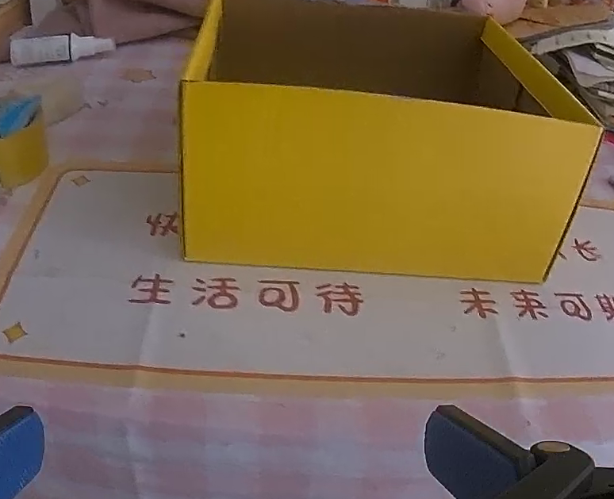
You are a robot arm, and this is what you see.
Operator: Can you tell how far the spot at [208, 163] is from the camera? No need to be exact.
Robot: 32cm
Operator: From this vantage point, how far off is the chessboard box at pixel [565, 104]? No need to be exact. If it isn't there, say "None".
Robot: None
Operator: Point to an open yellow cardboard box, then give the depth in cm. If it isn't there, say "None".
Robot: [379, 187], 34cm
